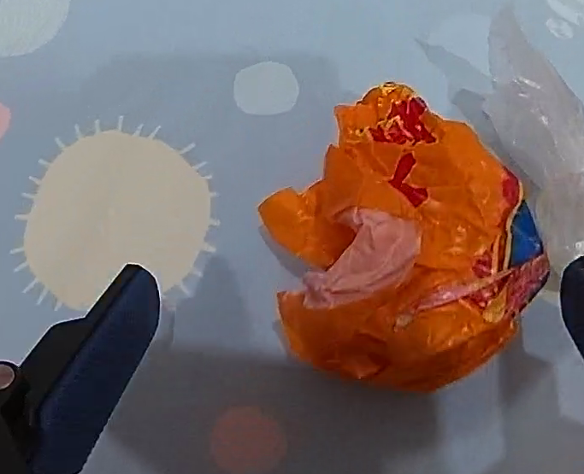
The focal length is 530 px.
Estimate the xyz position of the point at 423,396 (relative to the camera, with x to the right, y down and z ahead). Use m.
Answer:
(0.034, 0.044, 0.134)

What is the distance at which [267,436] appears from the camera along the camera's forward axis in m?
0.130

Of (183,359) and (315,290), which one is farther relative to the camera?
(183,359)

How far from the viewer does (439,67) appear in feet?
0.603

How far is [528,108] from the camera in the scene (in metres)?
0.138

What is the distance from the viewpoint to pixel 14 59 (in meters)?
0.182

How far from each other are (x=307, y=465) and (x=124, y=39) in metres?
0.161

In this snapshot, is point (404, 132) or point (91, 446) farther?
point (404, 132)

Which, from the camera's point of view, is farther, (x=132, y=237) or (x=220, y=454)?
(x=132, y=237)

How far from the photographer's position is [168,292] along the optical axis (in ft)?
0.479

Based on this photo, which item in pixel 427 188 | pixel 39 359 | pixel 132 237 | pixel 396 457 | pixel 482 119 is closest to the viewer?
pixel 39 359

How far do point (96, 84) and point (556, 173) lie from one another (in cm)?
15.7

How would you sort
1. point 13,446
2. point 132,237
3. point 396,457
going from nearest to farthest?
point 13,446 → point 396,457 → point 132,237

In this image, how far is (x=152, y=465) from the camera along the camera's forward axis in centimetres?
12.5

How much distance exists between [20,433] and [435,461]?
0.099m

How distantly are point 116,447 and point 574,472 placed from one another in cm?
12.1

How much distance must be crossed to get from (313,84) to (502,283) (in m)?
0.105

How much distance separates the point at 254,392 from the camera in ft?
0.443

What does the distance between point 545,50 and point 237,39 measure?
126mm

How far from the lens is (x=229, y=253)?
152 millimetres

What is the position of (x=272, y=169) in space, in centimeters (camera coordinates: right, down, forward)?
(-0.6, -2.1, 16.4)

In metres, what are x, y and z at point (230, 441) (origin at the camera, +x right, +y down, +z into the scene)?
(-0.017, 0.053, 0.129)

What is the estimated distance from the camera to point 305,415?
13.2cm
